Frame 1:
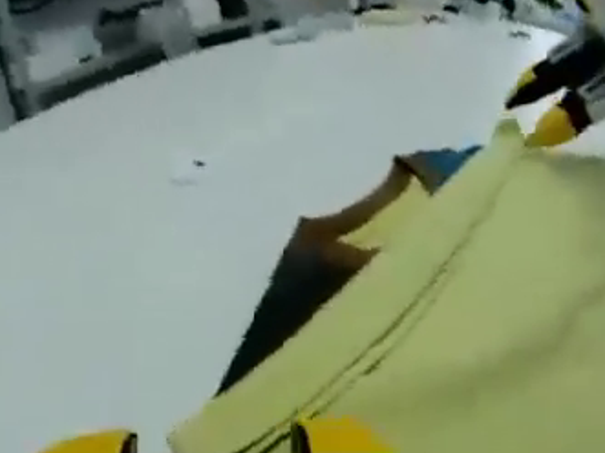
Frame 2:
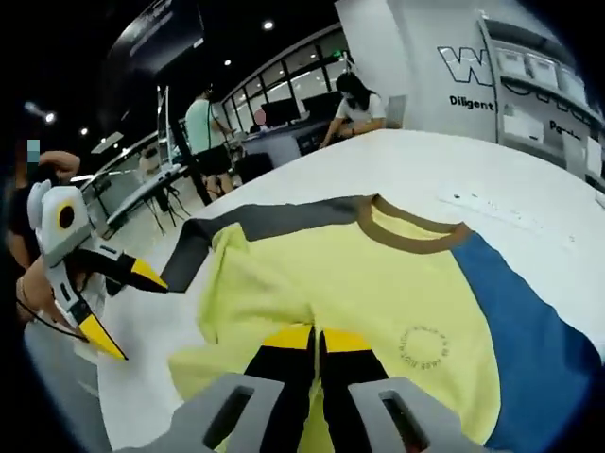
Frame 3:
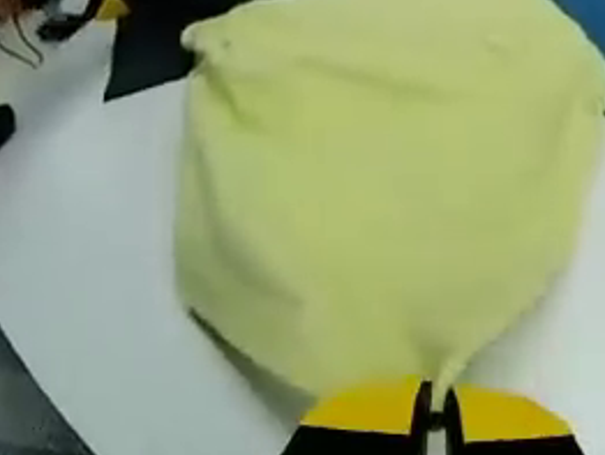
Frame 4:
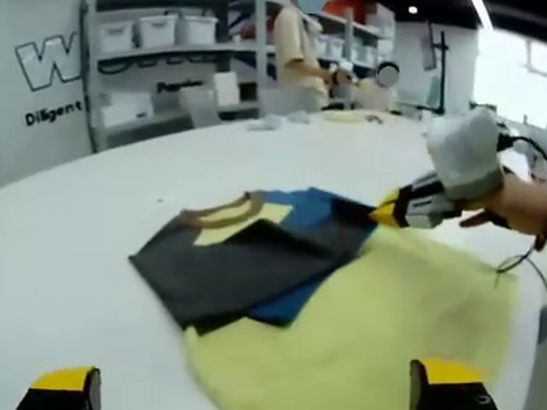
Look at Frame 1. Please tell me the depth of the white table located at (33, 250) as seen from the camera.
25.0 centimetres
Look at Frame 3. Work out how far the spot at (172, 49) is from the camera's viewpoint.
42.1 centimetres
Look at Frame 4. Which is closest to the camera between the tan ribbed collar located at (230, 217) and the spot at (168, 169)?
the tan ribbed collar located at (230, 217)
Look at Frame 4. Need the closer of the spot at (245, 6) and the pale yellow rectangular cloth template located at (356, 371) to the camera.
the pale yellow rectangular cloth template located at (356, 371)
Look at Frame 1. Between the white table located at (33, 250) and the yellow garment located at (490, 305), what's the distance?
31.4 centimetres
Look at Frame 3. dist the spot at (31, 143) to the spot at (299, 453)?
42.7 centimetres
